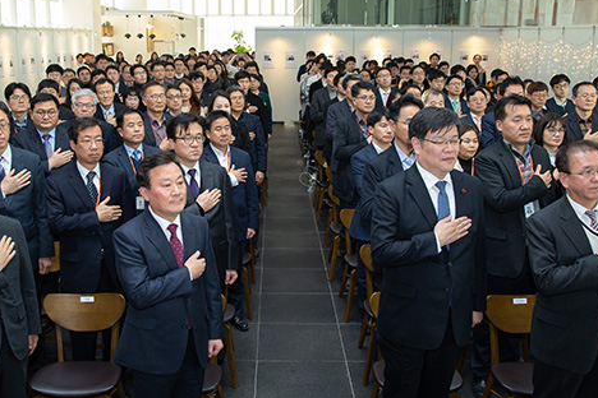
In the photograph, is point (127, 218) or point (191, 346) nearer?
point (191, 346)

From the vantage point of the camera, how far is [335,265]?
665 cm

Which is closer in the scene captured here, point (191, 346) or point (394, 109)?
point (191, 346)

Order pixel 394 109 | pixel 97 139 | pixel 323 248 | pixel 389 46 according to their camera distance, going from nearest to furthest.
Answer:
pixel 97 139, pixel 394 109, pixel 323 248, pixel 389 46

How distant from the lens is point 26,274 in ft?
10.1

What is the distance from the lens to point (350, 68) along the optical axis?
10.7 meters

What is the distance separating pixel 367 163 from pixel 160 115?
241cm

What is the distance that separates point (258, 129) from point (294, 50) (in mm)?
10271

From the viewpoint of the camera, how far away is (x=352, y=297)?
5261mm

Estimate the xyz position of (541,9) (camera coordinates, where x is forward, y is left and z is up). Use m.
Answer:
(14.02, -5.13, 4.04)

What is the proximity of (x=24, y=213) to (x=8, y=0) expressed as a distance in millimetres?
13287

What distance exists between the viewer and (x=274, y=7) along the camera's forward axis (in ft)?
120

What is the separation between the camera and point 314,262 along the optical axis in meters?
6.79

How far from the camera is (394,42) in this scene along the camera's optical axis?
17.0 m

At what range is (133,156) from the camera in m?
4.47

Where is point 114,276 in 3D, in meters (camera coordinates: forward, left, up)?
(3.97, 1.16, -0.48)

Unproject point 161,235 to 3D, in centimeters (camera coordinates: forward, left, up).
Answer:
(284, 61, -16)

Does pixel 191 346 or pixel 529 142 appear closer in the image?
pixel 191 346

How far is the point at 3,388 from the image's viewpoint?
2.99 meters

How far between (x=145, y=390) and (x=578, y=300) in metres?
1.97

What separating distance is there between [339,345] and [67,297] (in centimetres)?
217

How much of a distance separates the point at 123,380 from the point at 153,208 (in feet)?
6.21

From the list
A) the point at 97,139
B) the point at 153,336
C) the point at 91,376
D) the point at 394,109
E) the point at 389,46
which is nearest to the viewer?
the point at 153,336
